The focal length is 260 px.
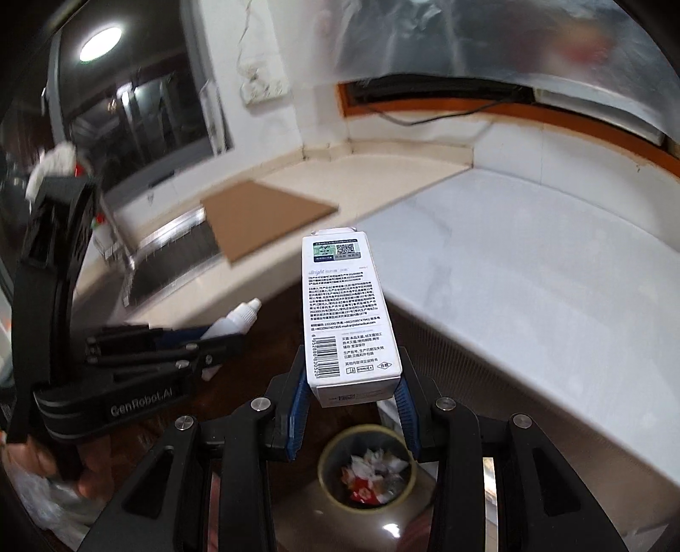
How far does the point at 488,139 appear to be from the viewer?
1.343 ft

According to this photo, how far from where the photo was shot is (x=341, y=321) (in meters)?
0.105

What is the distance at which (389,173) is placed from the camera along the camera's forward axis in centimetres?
48.6

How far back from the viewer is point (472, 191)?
14.97 inches

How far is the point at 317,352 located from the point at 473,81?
0.562 metres

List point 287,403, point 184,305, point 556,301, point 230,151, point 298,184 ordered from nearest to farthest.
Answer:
point 287,403
point 556,301
point 184,305
point 298,184
point 230,151

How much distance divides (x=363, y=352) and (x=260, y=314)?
26.2 cm

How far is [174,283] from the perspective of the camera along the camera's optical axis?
317mm

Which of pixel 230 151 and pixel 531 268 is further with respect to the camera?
pixel 230 151

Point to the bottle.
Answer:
(236, 321)

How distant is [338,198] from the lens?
421 millimetres

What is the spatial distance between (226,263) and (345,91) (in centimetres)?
59.4

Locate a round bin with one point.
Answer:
(330,488)

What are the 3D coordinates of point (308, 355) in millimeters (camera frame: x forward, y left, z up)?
(97, 16, -25)

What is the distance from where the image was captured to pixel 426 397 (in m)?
0.081

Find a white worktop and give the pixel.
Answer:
(531, 272)

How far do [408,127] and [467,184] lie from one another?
24.1 centimetres

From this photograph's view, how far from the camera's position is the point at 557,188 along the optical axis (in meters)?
0.353

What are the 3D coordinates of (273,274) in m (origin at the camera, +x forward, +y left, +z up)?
(0.305, 0.091, 0.019)

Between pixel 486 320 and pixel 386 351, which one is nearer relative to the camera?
pixel 386 351
